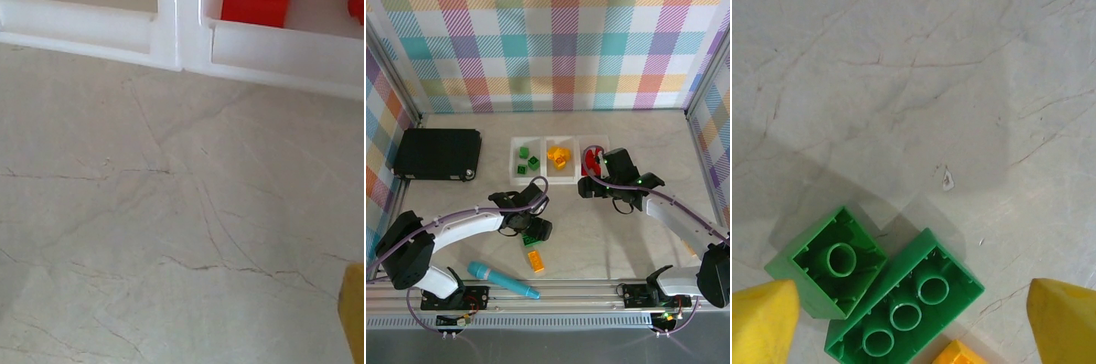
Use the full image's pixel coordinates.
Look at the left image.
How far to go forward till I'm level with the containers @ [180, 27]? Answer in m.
0.129 meters
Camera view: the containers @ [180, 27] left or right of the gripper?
right
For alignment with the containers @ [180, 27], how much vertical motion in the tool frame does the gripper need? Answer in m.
up 0.026 meters
